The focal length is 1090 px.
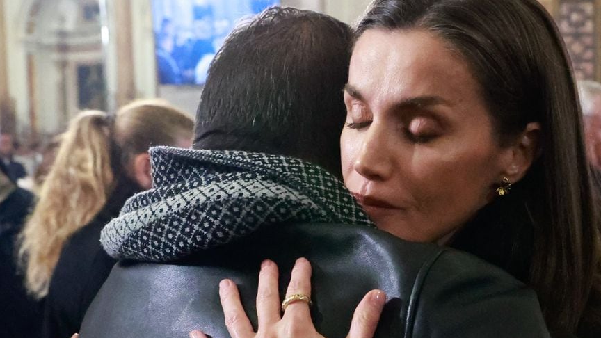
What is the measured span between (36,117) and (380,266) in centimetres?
2193

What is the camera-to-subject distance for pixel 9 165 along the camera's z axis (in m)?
4.80

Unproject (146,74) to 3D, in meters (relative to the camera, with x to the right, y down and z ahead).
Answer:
(-2.70, -1.65, 19.61)

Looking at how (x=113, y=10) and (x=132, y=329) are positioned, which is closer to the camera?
(x=132, y=329)

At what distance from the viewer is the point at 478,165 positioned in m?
1.36

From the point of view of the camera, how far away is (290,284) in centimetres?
109

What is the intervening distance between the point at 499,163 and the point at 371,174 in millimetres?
181

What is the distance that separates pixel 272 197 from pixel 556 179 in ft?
1.43

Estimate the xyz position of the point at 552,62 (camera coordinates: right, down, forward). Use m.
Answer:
(0.32, -0.14, 1.38)

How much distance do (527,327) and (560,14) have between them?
13774mm

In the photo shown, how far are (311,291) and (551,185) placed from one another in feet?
1.41

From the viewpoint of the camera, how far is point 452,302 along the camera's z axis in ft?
3.35

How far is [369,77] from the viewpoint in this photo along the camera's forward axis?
132 cm

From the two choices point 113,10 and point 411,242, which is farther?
point 113,10

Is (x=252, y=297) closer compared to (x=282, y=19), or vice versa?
(x=252, y=297)

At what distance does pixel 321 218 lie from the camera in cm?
116

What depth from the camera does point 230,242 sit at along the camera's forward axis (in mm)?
1157

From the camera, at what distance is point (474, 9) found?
1336 millimetres

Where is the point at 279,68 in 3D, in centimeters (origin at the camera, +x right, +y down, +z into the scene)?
(-2, -12, 134)

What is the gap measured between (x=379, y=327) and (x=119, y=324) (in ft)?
1.10

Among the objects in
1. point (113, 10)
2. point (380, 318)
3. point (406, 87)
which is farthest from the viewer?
point (113, 10)

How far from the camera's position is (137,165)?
3467 millimetres

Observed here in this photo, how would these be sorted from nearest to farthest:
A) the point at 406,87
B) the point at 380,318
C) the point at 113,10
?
the point at 380,318 → the point at 406,87 → the point at 113,10
